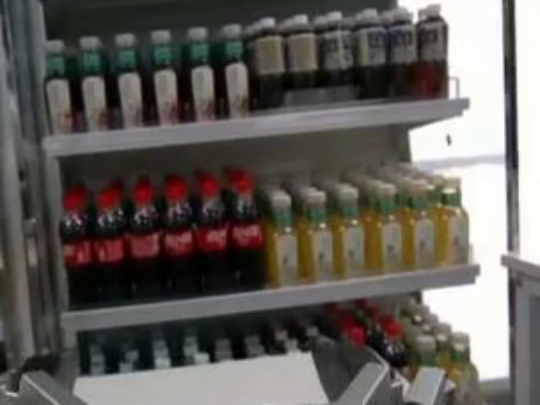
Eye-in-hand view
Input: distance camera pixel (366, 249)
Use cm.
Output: 128 cm from the camera.
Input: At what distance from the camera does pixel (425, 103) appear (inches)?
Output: Pixel (425, 103) sits about 51 in away.
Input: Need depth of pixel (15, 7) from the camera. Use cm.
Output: The depth is 111 cm.
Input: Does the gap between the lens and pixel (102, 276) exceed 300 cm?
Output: no
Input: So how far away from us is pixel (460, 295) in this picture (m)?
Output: Pixel (460, 295) sits about 1.78 m away.
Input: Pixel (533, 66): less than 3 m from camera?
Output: yes
